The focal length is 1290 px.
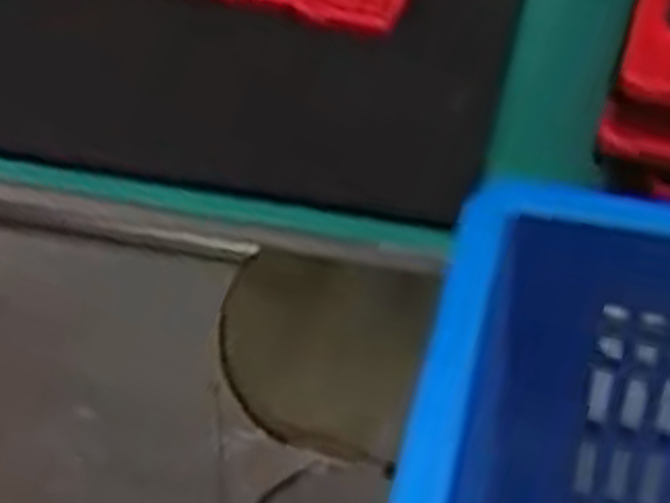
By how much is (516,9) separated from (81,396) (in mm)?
807

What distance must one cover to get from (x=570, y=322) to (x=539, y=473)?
122 millimetres

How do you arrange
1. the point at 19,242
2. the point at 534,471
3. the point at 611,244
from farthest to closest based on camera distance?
the point at 19,242, the point at 534,471, the point at 611,244

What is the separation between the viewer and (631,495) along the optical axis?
2.405 feet

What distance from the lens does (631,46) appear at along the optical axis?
69.3cm

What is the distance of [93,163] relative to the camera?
723mm

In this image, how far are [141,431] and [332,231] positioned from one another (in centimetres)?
80.0

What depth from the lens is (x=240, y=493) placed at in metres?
1.420

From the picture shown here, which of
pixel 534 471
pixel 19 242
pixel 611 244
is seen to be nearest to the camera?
pixel 611 244

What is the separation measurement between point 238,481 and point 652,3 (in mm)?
854

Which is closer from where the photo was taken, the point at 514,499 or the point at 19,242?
the point at 514,499

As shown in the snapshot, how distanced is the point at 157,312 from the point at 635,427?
80.8cm

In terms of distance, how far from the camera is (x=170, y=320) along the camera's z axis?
143.2 cm

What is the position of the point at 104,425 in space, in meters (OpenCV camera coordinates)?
(-0.255, 0.191, 1.459)

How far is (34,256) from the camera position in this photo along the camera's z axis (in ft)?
5.011

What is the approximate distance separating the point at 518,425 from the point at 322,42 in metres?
0.258

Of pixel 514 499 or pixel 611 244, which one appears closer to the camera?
pixel 611 244

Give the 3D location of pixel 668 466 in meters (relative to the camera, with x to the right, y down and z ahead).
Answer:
(0.182, 0.117, 0.710)

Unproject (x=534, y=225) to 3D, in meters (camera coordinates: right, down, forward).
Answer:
(0.096, -0.013, 0.616)

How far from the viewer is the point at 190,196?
0.710 metres

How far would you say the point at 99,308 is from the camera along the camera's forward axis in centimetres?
148.2

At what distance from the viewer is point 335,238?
698 mm
